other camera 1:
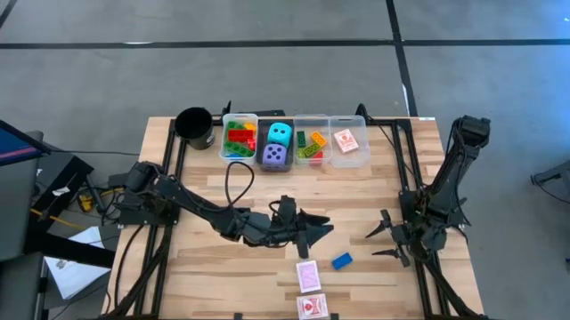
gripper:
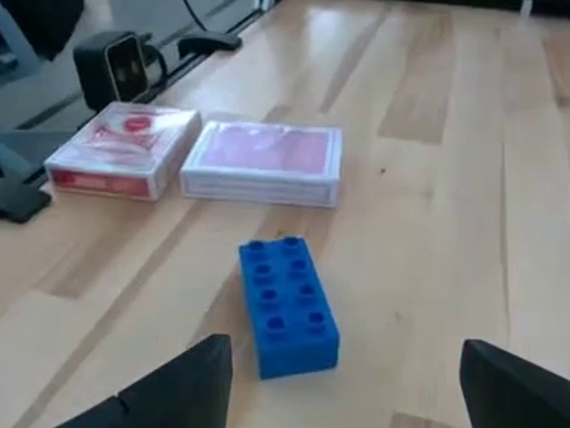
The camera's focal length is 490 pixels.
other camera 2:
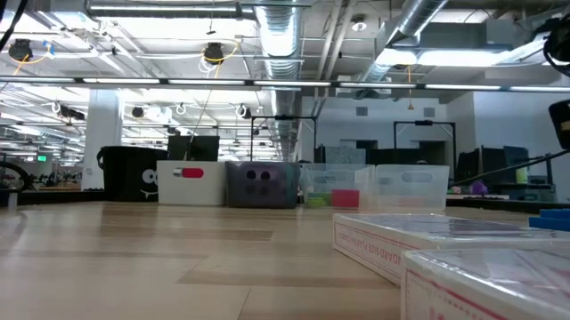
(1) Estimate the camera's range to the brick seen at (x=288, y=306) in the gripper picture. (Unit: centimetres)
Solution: 20.1 cm
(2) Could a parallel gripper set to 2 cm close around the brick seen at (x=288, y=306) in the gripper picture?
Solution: Nope
